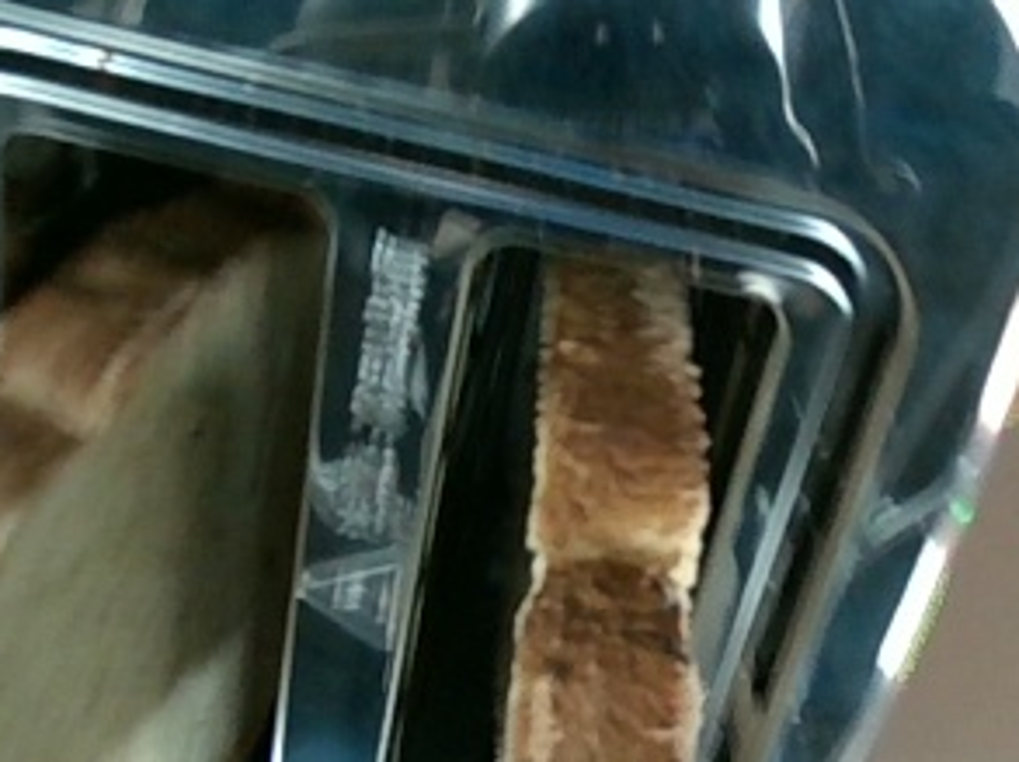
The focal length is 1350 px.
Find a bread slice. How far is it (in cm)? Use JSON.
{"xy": [599, 721], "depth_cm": 12.8}
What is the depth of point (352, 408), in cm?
16.1
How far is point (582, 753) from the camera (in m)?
0.127
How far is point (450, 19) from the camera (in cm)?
13.5
